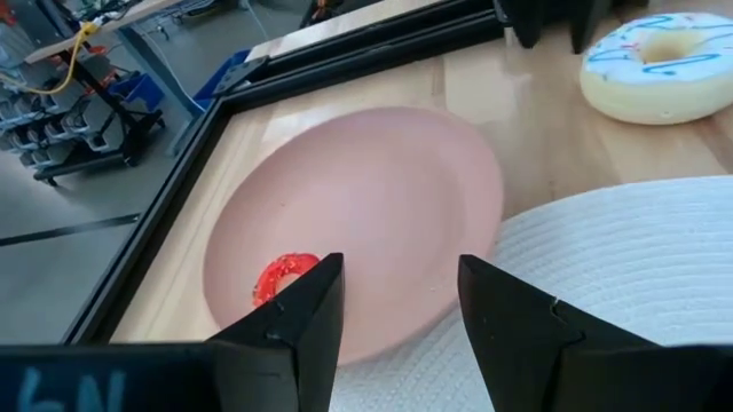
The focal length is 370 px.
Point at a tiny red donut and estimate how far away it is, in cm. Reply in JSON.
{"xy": [293, 263], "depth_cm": 21.6}
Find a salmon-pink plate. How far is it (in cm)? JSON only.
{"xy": [378, 189], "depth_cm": 26.0}
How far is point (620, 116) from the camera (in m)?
0.219
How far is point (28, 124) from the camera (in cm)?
234.0
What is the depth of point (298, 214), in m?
0.274
